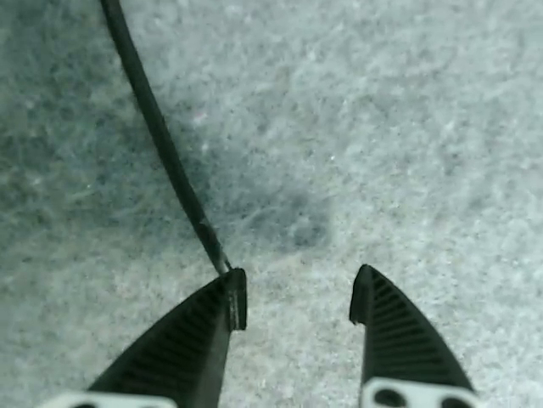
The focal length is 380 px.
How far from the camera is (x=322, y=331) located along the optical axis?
0.146 meters

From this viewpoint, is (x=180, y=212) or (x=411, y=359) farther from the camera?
(x=180, y=212)

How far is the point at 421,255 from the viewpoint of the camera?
13.8cm

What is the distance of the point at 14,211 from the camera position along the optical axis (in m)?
0.135

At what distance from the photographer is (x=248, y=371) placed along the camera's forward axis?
0.494ft

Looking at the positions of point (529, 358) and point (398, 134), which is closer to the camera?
point (398, 134)

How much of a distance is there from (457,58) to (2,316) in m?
0.188

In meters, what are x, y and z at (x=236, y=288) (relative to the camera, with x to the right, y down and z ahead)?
(-0.013, 0.024, 0.110)

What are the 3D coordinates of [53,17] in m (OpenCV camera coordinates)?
(-0.072, -0.059, 0.120)

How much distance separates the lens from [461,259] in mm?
139

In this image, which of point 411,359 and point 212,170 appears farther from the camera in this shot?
point 212,170

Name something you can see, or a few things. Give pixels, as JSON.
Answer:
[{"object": "black cable", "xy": [157, 127]}]

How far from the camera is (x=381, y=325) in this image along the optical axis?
95 mm

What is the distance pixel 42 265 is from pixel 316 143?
0.357ft

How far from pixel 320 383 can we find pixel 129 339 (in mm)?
76

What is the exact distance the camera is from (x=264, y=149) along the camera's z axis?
129 mm

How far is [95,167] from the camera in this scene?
0.131 m

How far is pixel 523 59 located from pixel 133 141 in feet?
0.431
